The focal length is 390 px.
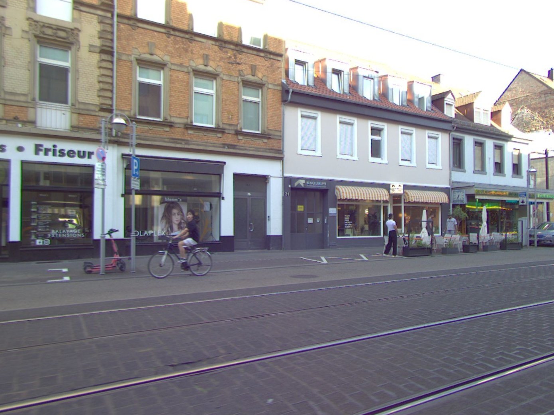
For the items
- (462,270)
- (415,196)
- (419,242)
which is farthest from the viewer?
(415,196)

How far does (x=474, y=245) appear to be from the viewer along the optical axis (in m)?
19.3

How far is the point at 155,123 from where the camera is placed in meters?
15.8

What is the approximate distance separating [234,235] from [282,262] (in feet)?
15.0

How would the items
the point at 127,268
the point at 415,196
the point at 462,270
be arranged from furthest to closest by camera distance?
the point at 415,196, the point at 127,268, the point at 462,270

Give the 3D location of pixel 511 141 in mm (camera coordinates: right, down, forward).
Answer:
(17282, -4644, 28864)

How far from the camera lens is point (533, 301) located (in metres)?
6.50

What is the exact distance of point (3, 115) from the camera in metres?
13.1

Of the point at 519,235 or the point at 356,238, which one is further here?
the point at 519,235

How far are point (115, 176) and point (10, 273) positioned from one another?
5320 mm

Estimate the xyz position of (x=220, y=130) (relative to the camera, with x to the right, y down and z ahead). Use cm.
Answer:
(-246, -325, 1723)

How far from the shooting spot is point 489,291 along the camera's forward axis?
731 centimetres

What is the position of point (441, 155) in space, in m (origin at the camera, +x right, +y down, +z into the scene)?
(10.40, -3.13, 24.74)

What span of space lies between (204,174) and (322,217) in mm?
6489

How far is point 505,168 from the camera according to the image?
28333 mm

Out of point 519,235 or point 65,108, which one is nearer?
point 65,108

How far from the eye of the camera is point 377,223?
2207 cm

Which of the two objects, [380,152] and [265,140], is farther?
[380,152]

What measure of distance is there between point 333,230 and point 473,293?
43.2ft

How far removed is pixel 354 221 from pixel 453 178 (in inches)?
269

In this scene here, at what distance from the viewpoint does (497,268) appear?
10.6m

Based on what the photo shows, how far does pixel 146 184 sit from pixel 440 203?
1750cm

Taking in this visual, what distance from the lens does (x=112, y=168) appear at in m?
14.8
